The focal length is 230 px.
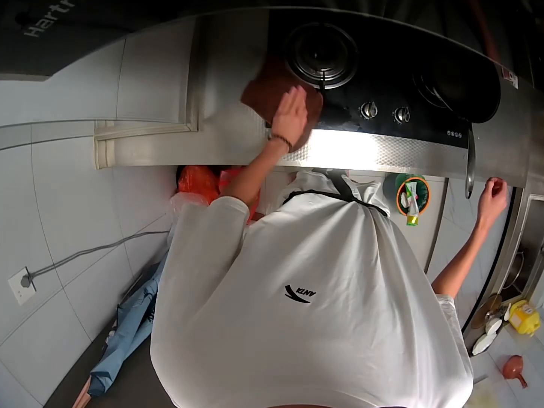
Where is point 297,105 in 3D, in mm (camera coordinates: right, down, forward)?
(66, -266, 586)

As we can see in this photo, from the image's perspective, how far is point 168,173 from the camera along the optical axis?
126.2cm

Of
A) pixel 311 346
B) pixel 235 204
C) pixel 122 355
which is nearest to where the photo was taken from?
pixel 311 346

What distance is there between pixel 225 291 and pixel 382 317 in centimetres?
18.7

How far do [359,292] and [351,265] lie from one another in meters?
0.06

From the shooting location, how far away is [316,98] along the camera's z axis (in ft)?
1.93

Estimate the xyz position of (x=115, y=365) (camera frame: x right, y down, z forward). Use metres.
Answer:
(-0.493, 0.500, 0.460)

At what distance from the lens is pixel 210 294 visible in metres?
0.24

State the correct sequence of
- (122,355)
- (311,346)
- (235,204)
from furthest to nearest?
(122,355) → (235,204) → (311,346)

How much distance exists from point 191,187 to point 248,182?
2.605 feet

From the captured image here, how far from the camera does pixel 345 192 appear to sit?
22.96 inches

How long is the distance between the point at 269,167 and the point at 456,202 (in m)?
1.36

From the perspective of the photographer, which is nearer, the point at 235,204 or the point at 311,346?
the point at 311,346

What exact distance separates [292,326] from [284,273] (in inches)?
3.43

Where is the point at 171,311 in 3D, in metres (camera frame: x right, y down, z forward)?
(-0.109, 0.116, 0.213)

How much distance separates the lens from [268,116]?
0.61 metres

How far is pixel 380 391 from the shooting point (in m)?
0.14

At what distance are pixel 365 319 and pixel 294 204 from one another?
0.27m

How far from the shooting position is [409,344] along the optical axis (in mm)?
196

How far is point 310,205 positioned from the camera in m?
0.46

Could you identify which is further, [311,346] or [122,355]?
[122,355]

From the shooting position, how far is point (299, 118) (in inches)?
23.16
